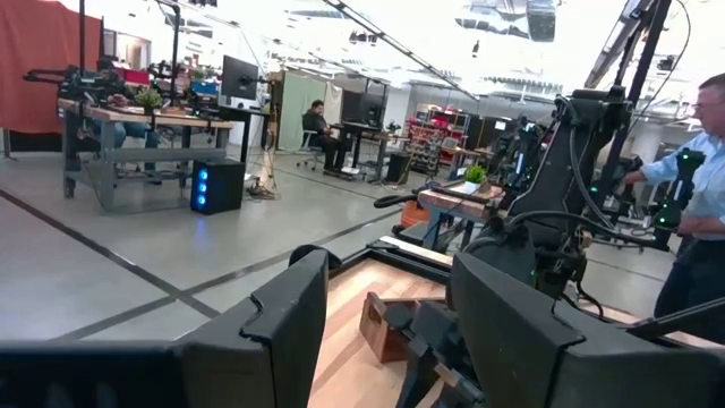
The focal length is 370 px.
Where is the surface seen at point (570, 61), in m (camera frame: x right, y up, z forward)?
(2.727, 1.928, 4.828)

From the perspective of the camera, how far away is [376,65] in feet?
18.816

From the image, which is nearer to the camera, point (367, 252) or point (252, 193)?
point (367, 252)

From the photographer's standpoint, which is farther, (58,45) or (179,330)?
(58,45)

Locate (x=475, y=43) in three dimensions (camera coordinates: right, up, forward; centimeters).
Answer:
(155.5, 230.4, 515.1)

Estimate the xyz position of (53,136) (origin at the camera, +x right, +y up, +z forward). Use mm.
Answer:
(-3377, 765, 3940)

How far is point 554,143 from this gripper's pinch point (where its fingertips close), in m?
0.422

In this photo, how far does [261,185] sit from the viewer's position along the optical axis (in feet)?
15.420

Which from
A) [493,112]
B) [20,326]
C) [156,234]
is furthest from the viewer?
[493,112]

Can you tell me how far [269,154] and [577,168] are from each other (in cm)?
492.4

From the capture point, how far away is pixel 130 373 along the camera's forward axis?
34mm

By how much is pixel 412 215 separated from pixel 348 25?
353.6 centimetres

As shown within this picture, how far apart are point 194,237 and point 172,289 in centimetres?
91.9

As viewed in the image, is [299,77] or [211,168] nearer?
[211,168]

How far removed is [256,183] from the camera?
15.322ft

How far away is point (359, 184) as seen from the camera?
5.850 m

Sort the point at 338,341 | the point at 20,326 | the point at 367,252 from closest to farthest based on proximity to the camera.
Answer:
the point at 338,341
the point at 367,252
the point at 20,326

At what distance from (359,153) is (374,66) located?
4.518ft

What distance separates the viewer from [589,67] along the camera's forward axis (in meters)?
4.739

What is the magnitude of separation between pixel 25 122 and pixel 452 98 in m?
5.080

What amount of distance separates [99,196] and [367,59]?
13.495 ft

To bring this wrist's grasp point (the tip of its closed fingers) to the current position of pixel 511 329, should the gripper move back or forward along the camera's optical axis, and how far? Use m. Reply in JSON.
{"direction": "back", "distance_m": 0.035}

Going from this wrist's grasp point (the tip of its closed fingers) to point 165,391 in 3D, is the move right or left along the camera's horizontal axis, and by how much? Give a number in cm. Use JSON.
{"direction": "left", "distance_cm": 2.9}

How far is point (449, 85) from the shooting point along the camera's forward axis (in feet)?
18.044

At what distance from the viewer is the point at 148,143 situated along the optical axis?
3428 mm

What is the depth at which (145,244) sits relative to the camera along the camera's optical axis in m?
2.783

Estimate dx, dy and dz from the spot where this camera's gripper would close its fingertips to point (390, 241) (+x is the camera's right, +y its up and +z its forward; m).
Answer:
(0.054, -0.070, 0.827)
